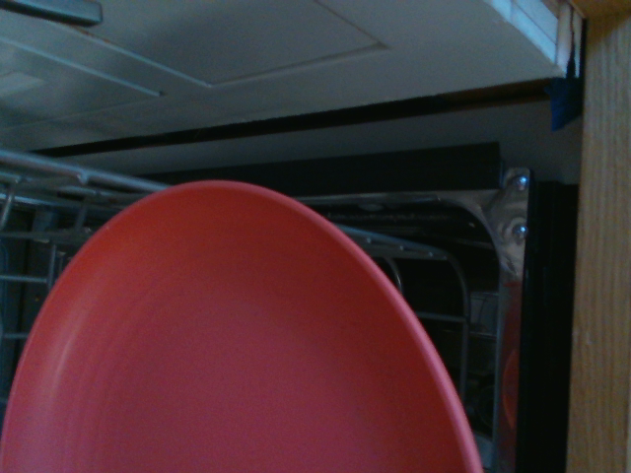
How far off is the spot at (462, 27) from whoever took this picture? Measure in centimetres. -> 25.2 centimeters
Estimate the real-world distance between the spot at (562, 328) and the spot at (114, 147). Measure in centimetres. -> 44.3 centimeters
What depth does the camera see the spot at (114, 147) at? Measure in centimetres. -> 58.8 centimeters
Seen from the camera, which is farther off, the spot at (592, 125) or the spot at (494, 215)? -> The spot at (494, 215)
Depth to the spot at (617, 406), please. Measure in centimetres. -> 25.5 centimeters
